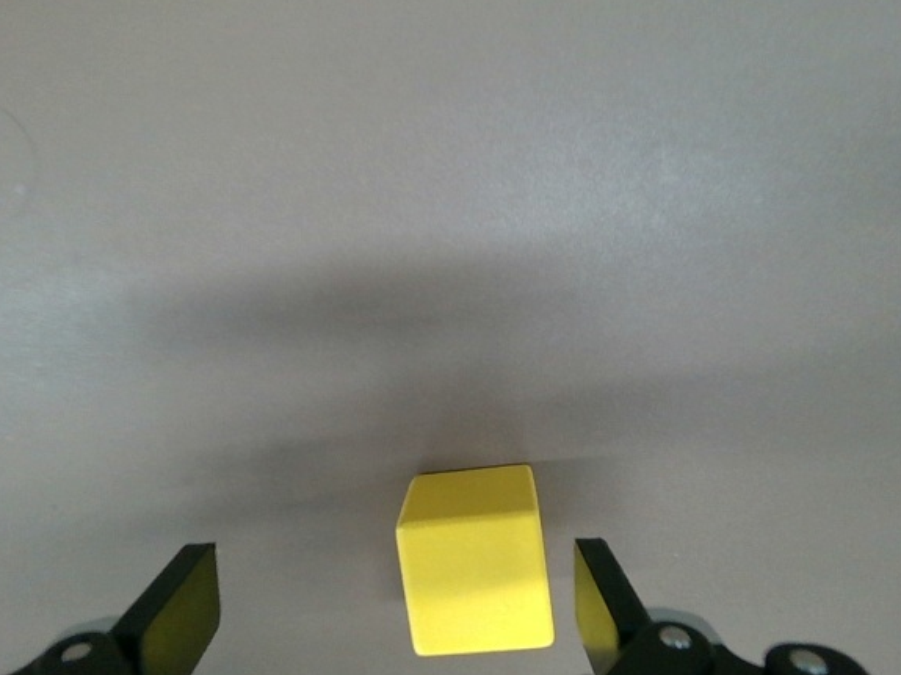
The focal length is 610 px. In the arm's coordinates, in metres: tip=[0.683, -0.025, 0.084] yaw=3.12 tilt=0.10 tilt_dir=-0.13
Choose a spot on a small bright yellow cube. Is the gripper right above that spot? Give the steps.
Small bright yellow cube: pixel (469, 523)
Spot straight below the gripper: (429, 454)
Gap right in the image: about 0.018 m
Gap up in the image: about -0.011 m
Image right, in the arm's axes = (cos(yaw), sin(yaw)) = (cos(3.12), sin(3.12)) = (-1.000, 0.022)
Image up, in the arm's axes = (-sin(yaw), cos(yaw)) = (-0.022, -1.000)
Move = gap right * image right + gap up * image up = 0.018 * (-1.000, 0.022) + (-0.011) * (-0.022, -1.000) = (-0.018, 0.011) m
Goal = tip + move = (0.683, -0.025) + (-0.018, 0.011) = (0.665, -0.014) m
Length of the move = sqrt((-0.018)^2 + 0.011^2) = 0.021 m
Lined up (within 0.02 m)? 0.021 >= 0.02, so no
